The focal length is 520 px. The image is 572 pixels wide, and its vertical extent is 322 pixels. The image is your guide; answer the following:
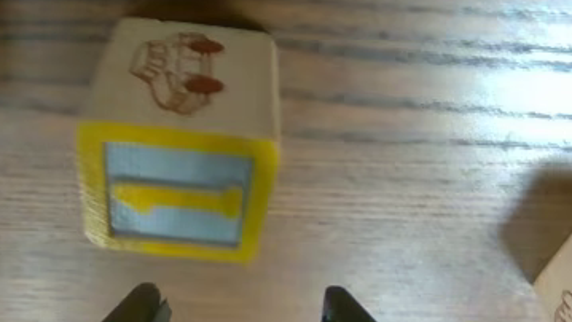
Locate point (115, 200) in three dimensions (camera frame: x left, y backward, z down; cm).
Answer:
(2.8, -8.2, 0.6)

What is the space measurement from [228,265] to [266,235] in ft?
0.06

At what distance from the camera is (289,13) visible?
9.4cm

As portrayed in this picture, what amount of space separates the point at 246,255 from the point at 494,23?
62 mm

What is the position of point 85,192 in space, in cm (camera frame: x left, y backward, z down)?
(3.2, -8.1, 0.5)

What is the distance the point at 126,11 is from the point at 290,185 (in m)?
0.06

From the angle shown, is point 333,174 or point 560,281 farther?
point 560,281

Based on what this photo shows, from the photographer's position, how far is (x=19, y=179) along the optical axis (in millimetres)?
120

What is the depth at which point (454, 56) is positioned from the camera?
0.336 feet

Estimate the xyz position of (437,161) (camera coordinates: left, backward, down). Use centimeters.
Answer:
(-3.4, -12.2, 0.0)

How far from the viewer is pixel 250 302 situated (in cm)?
15.9

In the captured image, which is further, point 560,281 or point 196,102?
point 560,281

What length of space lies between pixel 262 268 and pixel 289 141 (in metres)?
0.05

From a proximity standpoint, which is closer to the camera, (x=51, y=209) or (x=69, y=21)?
(x=69, y=21)

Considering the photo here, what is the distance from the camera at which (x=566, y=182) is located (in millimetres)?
128

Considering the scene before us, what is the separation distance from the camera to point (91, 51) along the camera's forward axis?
9.7 centimetres

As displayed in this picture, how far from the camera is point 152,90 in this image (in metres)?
0.08

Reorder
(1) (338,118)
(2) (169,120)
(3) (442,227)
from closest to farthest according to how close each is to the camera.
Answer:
1. (2) (169,120)
2. (1) (338,118)
3. (3) (442,227)

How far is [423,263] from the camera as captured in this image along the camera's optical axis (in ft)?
0.49

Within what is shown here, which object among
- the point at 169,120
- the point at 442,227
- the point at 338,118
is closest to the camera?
the point at 169,120

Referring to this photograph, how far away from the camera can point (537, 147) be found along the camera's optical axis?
0.12m

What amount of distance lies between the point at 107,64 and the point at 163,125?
1.7 cm
